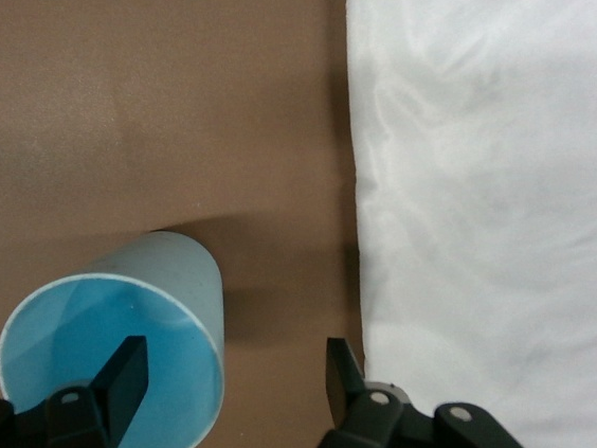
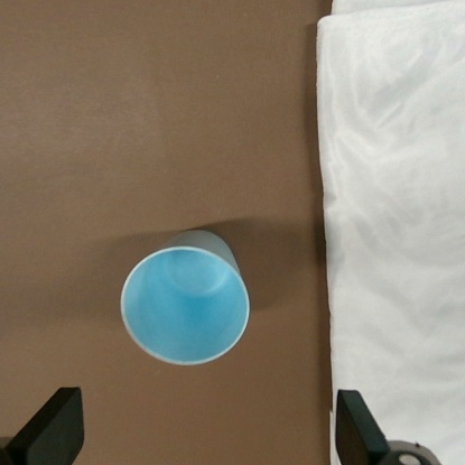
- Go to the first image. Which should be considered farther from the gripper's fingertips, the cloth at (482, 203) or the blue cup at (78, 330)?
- the cloth
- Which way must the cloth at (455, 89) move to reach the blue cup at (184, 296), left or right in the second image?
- left
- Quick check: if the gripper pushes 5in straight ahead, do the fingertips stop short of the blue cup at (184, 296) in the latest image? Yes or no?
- yes
